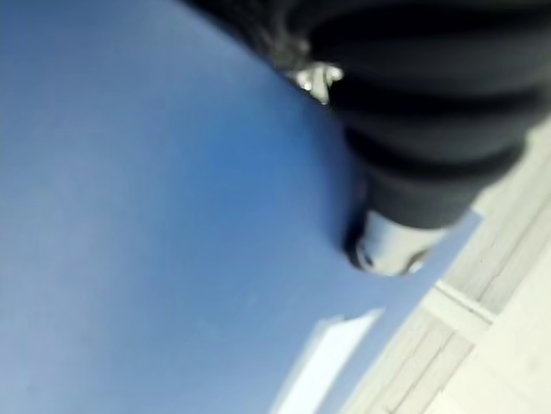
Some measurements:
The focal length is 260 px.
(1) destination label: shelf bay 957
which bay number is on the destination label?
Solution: bay 957
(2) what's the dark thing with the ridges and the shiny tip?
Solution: it looks like a black ribbed part with a silvery metal end, probably part of the gripper.
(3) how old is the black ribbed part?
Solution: can't tell from the photo
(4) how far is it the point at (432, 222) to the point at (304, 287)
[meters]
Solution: roughly 0.043 meters
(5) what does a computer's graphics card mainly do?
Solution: renders images for the display
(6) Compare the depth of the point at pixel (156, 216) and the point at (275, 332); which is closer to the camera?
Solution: the point at pixel (156, 216)
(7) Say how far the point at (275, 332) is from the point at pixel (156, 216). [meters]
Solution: roughly 0.063 meters
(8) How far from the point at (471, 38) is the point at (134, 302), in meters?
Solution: roughly 0.077 meters
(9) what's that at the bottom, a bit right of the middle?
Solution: it's a bright white strip with a ragged-looking end, but i can't tell exactly what it's for.
